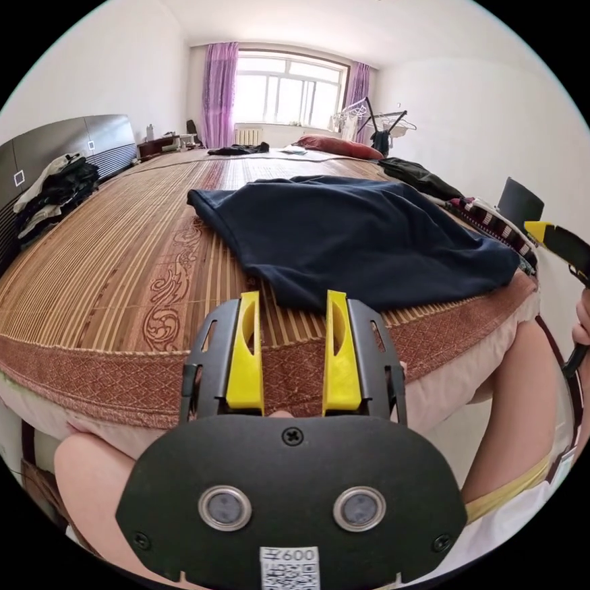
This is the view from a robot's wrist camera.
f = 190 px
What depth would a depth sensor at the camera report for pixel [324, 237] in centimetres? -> 26.9 centimeters
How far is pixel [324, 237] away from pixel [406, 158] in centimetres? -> 454.2 centimeters
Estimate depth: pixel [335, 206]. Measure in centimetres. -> 29.0 centimeters
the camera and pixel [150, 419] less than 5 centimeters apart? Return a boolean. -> false
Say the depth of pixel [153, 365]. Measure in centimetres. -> 14.2 centimeters
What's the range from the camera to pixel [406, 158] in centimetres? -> 299.1 centimeters
